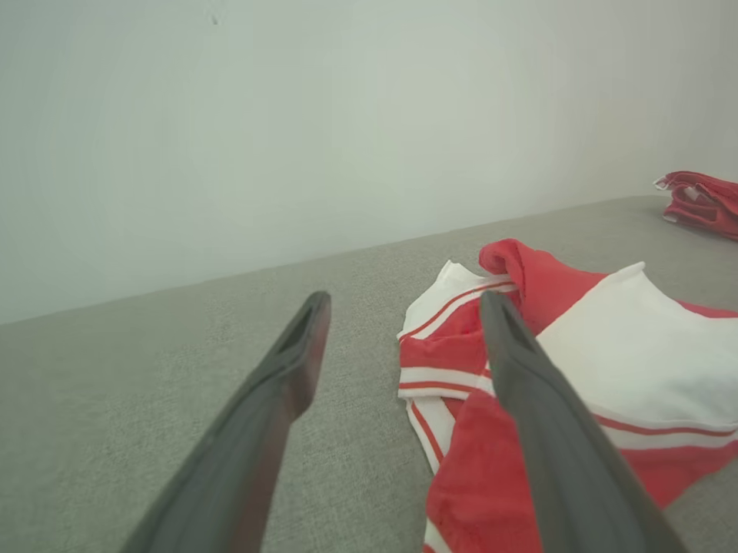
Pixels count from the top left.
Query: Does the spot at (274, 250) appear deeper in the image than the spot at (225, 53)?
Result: yes
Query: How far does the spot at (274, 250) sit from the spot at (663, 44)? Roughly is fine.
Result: approx. 0.80 metres
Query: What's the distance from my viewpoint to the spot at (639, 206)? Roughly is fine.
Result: approx. 0.52 metres
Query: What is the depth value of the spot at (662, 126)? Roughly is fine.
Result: approx. 0.73 metres
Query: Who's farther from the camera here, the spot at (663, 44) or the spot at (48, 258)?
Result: the spot at (663, 44)
